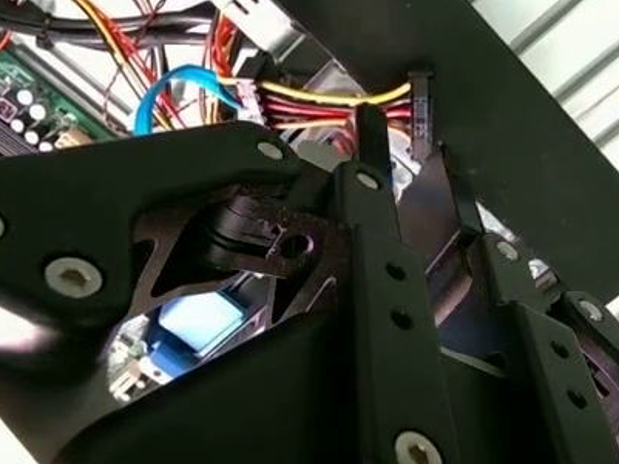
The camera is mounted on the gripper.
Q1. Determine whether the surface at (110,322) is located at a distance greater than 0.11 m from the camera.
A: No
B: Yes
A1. A: No

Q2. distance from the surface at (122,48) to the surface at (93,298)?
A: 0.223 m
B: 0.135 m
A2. A: 0.223 m

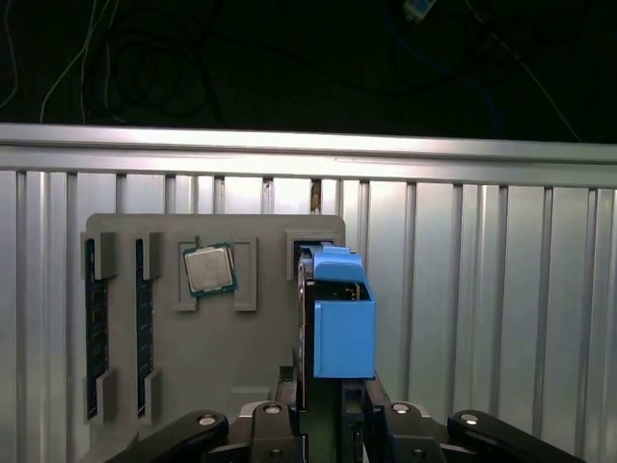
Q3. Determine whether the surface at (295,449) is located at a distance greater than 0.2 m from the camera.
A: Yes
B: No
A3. B: No

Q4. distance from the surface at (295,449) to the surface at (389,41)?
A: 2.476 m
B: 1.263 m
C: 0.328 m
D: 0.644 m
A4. B: 1.263 m

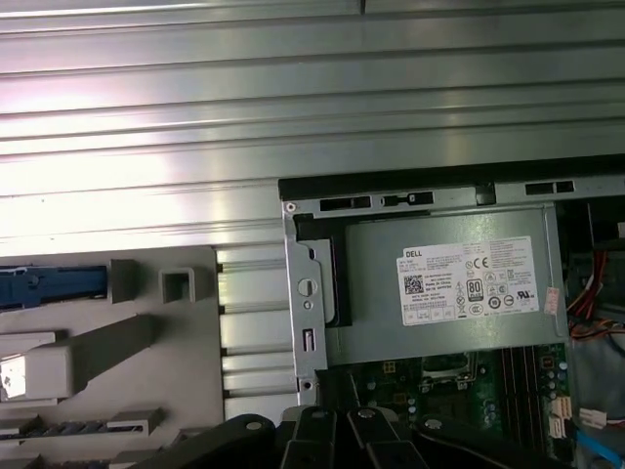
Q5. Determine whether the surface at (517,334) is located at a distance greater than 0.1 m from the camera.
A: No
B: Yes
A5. B: Yes

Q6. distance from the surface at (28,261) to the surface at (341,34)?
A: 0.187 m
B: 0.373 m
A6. B: 0.373 m

